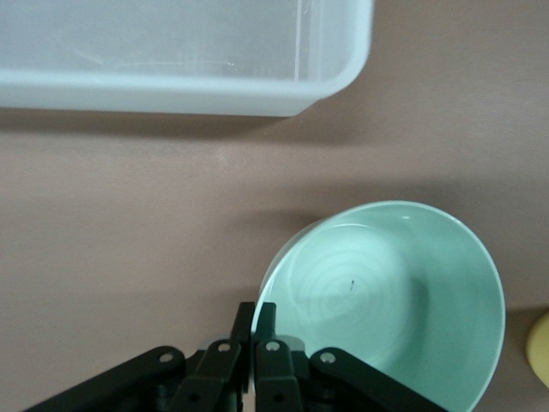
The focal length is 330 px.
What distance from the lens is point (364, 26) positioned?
0.104m

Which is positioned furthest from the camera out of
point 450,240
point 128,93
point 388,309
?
point 388,309

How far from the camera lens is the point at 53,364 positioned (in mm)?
221

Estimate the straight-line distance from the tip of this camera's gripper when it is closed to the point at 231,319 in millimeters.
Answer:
58

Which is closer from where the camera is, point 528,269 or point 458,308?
point 458,308

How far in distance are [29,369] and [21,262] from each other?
7.4 cm

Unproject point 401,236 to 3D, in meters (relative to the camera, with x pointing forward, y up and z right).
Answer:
(0.181, -0.015, 0.068)

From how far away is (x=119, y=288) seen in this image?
0.706 ft

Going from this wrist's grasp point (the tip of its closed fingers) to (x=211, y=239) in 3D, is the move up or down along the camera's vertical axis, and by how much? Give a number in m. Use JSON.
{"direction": "up", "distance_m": 0.043}

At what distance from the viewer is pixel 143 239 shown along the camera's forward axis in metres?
0.211

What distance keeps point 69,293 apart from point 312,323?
15.9 centimetres

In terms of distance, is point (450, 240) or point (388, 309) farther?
point (388, 309)

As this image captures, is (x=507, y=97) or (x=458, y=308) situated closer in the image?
(x=458, y=308)

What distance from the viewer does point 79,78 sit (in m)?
0.105

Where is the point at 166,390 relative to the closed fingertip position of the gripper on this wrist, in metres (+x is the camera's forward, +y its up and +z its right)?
(-0.057, 0.004, -0.025)

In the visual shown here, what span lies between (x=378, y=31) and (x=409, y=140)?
6.7 cm

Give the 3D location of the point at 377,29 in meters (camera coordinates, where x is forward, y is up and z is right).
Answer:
(0.196, 0.107, 0.060)

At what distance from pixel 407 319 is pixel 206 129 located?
16.4 centimetres

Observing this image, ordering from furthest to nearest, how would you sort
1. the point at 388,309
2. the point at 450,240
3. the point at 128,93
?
the point at 388,309 → the point at 450,240 → the point at 128,93

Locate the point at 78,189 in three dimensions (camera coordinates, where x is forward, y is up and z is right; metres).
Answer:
(0.206, 0.013, -0.124)

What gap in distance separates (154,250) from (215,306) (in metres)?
0.054

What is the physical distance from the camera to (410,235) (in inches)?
6.91

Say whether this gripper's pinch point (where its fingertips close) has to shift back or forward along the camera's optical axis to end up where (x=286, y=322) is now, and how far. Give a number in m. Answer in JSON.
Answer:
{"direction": "forward", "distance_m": 0.027}

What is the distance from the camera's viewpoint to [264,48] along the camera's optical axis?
0.647 feet

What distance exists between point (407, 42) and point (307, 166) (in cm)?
9.5

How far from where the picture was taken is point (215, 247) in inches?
8.34

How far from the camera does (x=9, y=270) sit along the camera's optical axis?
0.700 ft
